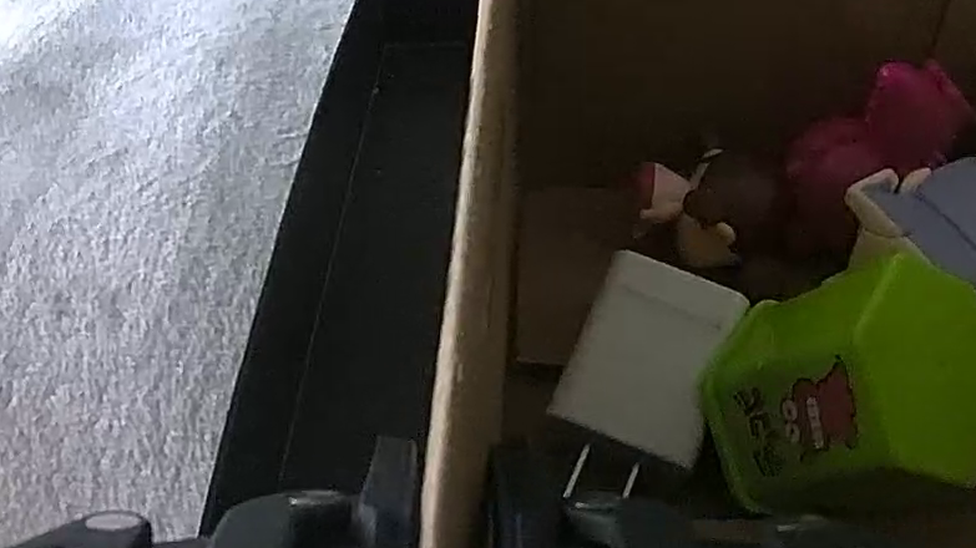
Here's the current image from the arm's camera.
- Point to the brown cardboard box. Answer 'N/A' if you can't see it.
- (717, 5)
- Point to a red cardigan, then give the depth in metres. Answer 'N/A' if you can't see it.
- N/A
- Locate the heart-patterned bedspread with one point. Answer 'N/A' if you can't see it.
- N/A
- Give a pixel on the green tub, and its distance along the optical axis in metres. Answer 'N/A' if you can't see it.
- (854, 391), 0.165 metres
